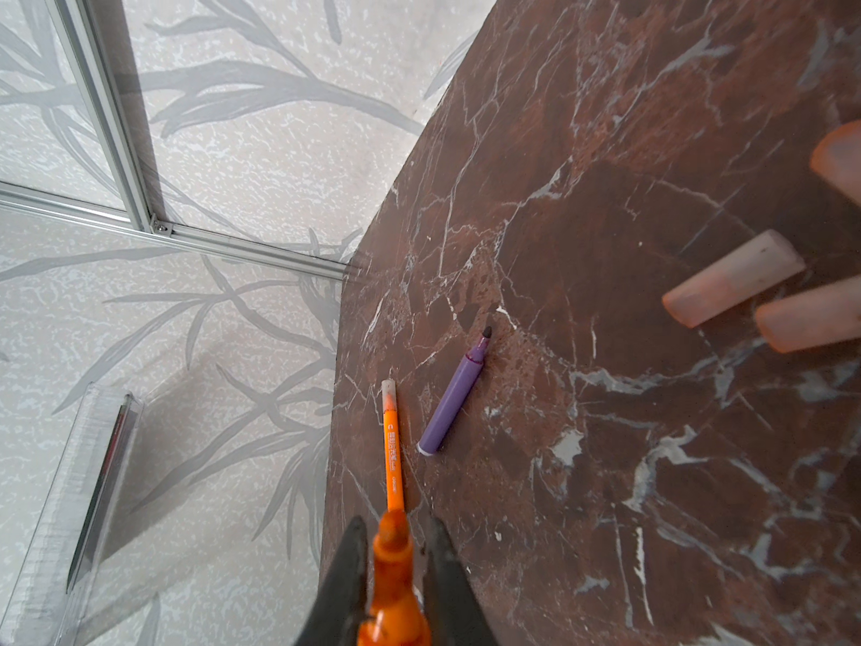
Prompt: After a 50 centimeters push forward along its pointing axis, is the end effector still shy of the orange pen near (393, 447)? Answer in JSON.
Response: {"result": false}

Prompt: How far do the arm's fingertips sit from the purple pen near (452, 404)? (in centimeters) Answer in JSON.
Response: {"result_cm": 19.4}

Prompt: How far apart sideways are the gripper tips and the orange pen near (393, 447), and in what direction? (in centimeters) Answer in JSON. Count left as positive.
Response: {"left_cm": -0.6}

